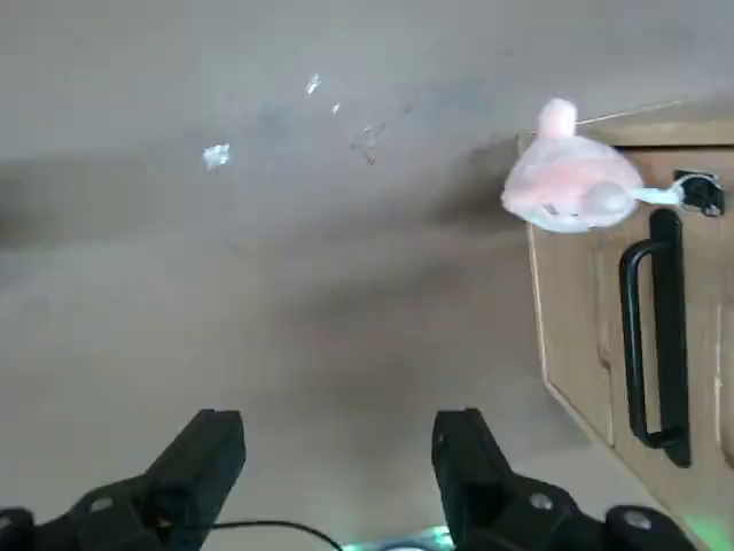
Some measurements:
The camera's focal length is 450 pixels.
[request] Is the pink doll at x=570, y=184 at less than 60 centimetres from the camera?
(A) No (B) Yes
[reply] (B)
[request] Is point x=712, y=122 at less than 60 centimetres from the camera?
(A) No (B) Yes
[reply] (B)
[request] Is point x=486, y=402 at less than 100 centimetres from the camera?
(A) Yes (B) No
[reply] (A)
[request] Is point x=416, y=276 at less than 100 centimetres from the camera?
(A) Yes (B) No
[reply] (A)
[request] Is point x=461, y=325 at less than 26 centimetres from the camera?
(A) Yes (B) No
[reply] (B)
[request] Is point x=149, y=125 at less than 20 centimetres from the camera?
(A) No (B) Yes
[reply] (A)
